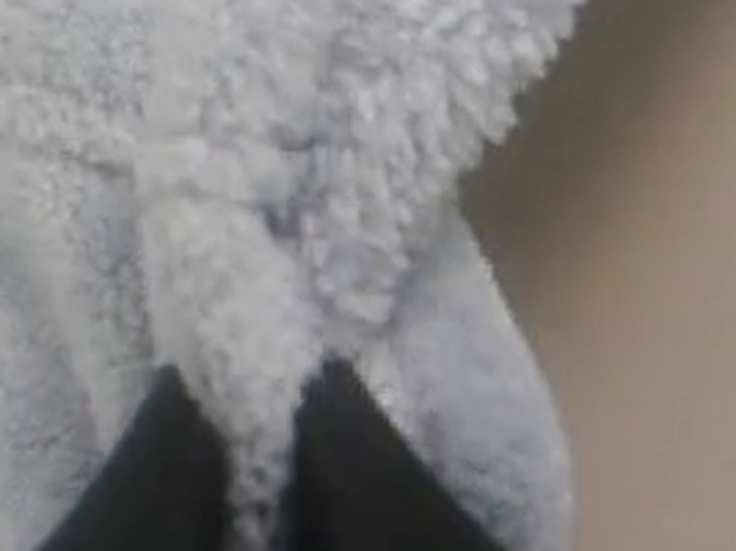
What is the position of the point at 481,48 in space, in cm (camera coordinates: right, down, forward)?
(1.1, -2.2, 13.0)

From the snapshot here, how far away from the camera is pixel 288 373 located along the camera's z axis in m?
0.11

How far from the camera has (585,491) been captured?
0.18 meters

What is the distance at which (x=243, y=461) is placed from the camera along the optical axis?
0.362 ft

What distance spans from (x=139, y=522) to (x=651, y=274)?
0.10 metres

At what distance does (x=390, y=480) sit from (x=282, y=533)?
1.6 cm

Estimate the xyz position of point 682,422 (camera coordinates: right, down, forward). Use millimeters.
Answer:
(39, 18, 178)

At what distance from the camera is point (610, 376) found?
0.18 metres

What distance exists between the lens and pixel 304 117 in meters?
0.13

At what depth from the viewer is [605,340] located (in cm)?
18.0

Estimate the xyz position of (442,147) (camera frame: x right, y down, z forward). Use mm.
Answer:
(7, -12, 130)

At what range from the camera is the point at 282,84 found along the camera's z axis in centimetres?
12.9

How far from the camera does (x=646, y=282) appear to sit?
17.8 cm

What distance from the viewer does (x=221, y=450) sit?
0.10m
